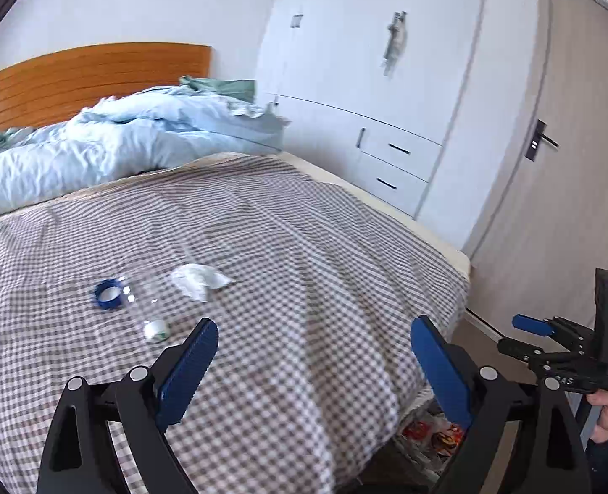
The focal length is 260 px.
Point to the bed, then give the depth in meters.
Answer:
[274,228], 0.562 meters

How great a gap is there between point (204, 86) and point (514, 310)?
1.633 meters

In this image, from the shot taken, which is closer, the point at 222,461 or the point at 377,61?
the point at 222,461

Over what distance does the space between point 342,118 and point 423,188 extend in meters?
0.621

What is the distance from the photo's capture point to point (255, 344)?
0.306 meters

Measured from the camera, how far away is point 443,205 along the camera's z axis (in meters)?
1.107

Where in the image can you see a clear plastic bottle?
(142, 308)

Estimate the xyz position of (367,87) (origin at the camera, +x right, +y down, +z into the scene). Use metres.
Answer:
(0.334, -0.868, 1.184)

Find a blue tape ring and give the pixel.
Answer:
(108, 293)

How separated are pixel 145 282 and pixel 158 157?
1.321 feet

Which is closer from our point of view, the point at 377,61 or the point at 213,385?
the point at 213,385

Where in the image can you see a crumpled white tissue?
(199,280)

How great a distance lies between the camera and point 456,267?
600 mm

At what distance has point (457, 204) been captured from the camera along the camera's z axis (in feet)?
3.449

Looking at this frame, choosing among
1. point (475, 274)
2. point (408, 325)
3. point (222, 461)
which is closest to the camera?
point (222, 461)

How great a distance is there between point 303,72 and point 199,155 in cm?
124.0

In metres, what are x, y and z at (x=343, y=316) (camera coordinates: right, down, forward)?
(0.061, 0.106, 0.384)

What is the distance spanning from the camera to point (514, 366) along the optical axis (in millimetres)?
876

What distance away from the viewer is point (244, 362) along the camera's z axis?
0.911ft

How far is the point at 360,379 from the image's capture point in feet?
0.965

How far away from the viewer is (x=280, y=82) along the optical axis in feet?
5.339
